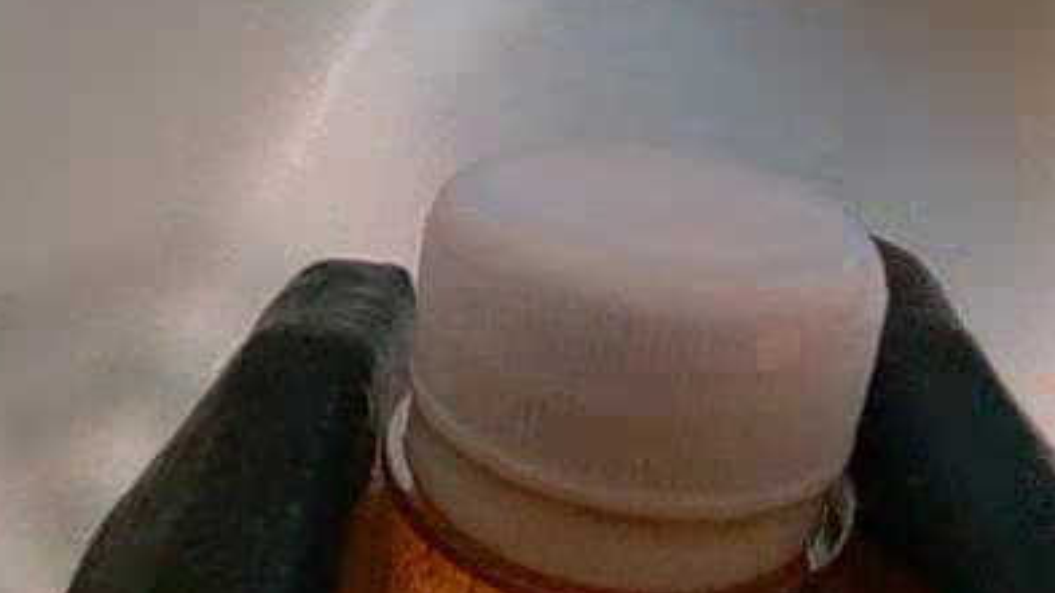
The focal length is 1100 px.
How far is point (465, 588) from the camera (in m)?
0.07
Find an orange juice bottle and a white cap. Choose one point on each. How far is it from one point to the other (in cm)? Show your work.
Orange juice bottle: pixel (621, 430), depth ≈ 6.1 cm
White cap: pixel (650, 323), depth ≈ 6.0 cm
Offset across the image ≈ 0.6 cm
Depth offset = 6.1 - 6.0 = 0.1 cm
Straight-line distance = √(offset across the image² + depth offset²) = √(0.6² + 0.1²) = 0.6 cm
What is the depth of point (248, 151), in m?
0.21
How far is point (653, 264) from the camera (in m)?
0.06
